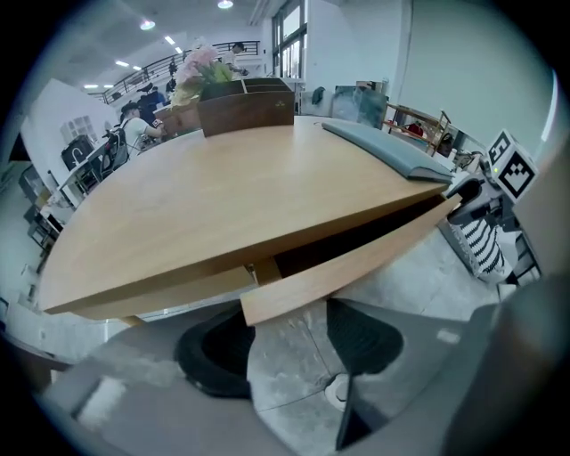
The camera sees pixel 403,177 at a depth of one hundred four millimetres.
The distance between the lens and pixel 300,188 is eighty-one millimetres.
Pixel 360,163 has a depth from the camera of one hundred fourteen millimetres.
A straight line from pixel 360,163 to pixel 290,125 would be two hundred nineteen millimetres long.
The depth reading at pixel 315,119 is three hundred thirty-six millimetres.
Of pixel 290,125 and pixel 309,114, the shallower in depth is pixel 290,125.
